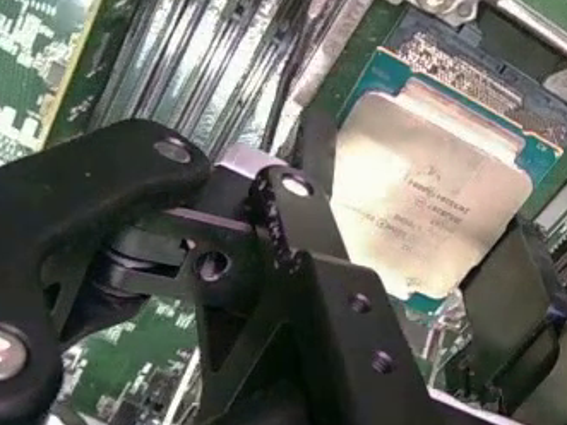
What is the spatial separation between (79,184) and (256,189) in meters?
0.032

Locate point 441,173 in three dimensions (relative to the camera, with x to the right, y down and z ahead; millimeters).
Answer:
(33, -8, 140)

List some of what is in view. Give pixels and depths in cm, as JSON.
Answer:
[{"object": "socket", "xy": [501, 76], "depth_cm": 15.4}, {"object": "cpu", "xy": [427, 179], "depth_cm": 14.0}]

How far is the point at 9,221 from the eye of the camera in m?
0.080

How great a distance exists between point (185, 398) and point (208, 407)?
4.95 inches

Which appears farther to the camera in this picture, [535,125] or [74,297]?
[535,125]

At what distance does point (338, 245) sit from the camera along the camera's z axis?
0.103 m

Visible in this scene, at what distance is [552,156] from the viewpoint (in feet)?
0.458

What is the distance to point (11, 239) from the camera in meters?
0.077

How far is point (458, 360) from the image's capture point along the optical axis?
0.201m

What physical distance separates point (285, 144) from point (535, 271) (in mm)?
71

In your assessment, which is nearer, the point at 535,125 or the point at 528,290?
the point at 528,290

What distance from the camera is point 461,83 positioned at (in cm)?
15.3

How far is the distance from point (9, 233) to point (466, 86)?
109 millimetres

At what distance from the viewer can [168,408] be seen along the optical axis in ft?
0.740

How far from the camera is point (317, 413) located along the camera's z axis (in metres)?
0.073

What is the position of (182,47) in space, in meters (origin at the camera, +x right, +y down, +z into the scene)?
(-0.023, -0.038, 0.163)

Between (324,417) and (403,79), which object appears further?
(403,79)
